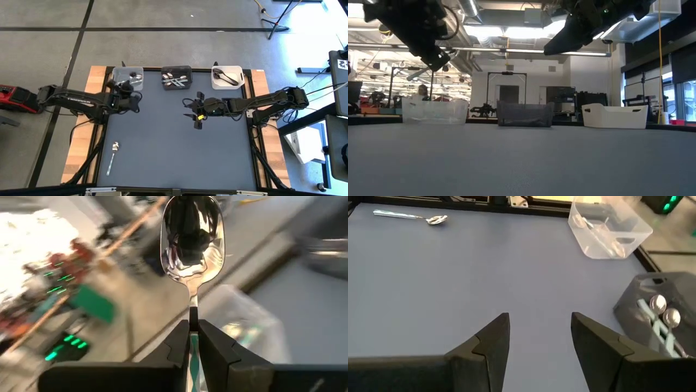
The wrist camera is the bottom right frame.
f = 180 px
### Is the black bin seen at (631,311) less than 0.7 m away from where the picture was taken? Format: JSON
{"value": true}

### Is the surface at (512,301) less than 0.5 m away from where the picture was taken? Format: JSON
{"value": true}

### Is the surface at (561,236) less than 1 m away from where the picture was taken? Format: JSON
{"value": true}

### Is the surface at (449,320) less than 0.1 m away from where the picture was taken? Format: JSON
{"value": false}

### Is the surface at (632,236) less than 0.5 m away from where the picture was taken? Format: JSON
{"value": true}

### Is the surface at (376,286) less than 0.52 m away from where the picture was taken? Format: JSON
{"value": true}

